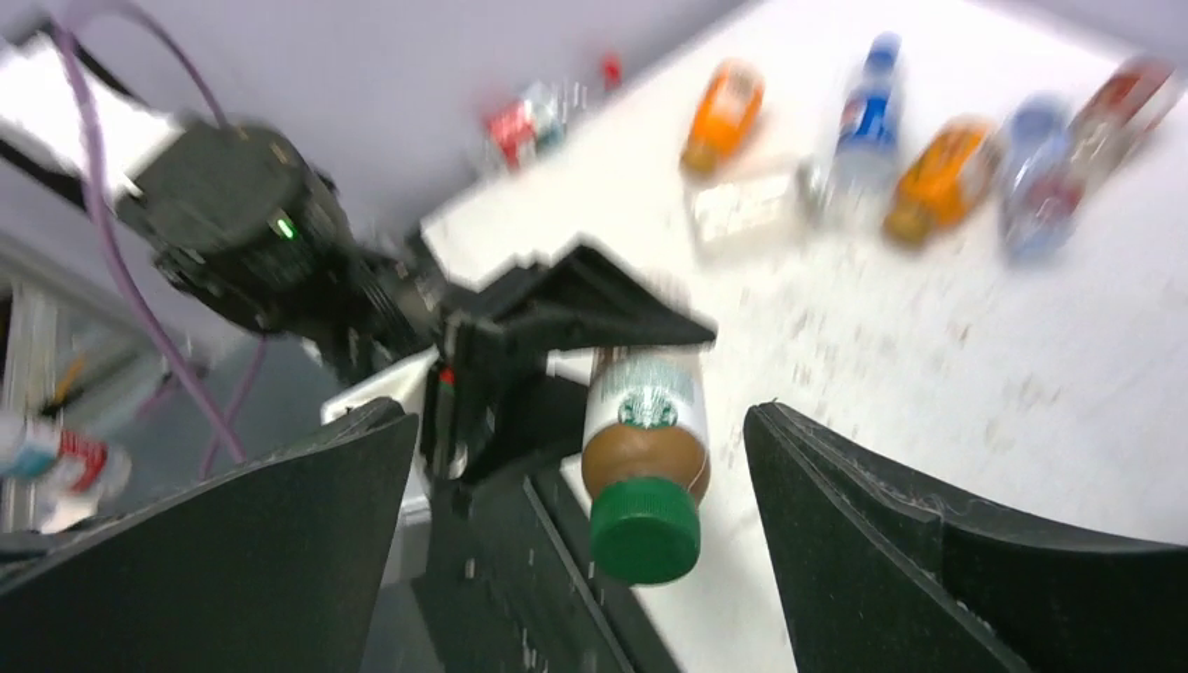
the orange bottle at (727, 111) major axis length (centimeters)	12.9
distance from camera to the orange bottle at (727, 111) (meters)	0.655
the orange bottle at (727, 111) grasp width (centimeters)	6.2
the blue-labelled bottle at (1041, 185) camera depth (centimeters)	52.2
